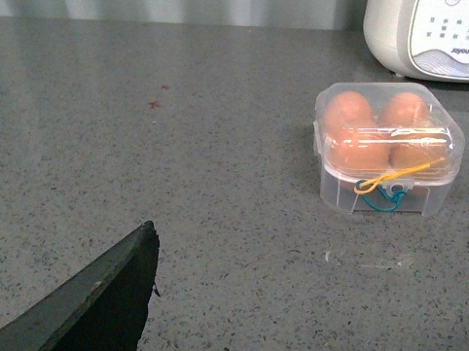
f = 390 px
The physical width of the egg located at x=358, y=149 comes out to 1.5 in.
